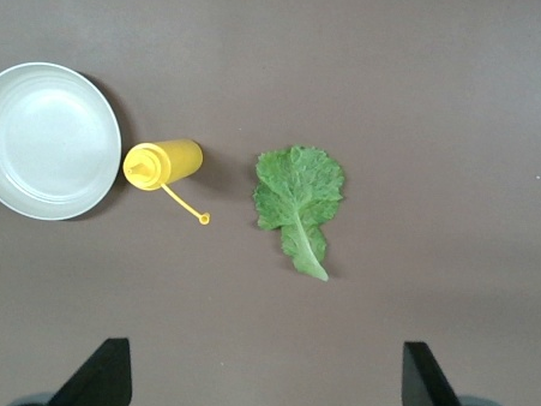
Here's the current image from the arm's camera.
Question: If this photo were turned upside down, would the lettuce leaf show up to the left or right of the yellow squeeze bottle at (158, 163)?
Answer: Left

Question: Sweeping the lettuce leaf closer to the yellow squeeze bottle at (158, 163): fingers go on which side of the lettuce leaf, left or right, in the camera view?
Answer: Right

